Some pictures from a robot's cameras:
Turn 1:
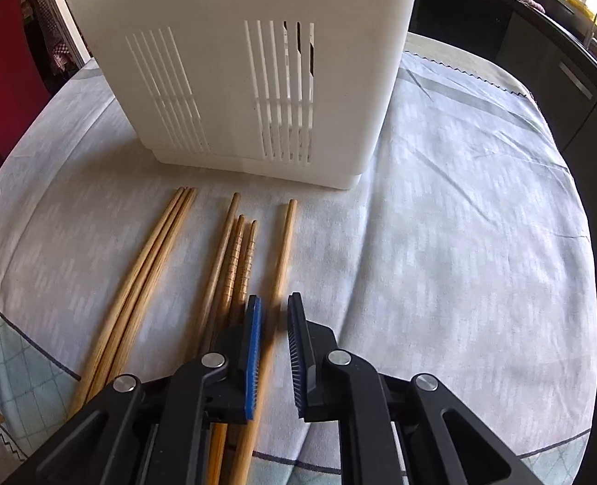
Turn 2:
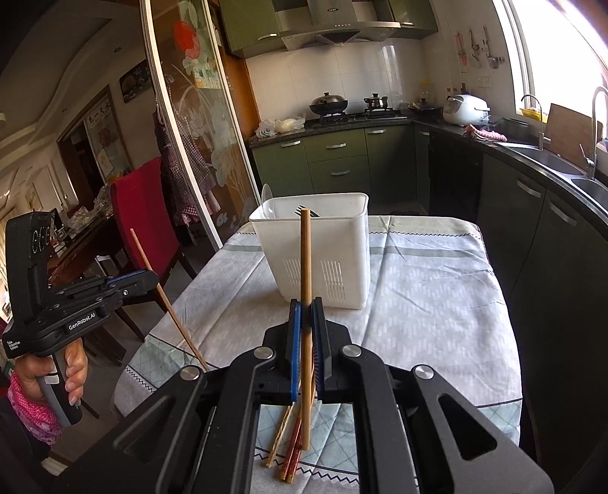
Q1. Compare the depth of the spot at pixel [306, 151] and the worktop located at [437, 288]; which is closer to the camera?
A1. the worktop located at [437, 288]

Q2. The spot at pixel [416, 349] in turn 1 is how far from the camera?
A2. approx. 12.1 cm

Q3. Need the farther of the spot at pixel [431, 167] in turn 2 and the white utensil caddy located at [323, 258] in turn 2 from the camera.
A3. the spot at pixel [431, 167] in turn 2

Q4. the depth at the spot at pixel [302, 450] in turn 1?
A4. approx. 10.1 cm

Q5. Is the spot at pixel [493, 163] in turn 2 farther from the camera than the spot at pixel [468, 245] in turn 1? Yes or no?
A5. yes

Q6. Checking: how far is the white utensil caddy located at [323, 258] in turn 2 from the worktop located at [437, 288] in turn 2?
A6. approx. 19.9 cm

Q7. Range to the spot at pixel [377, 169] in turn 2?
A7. approx. 170.3 cm

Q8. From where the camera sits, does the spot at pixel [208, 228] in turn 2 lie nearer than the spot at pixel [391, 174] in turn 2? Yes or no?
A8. yes

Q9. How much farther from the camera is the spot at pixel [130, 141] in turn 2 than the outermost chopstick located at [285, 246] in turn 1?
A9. 195.7 cm

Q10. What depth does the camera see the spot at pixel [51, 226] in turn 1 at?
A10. approx. 14.6 cm

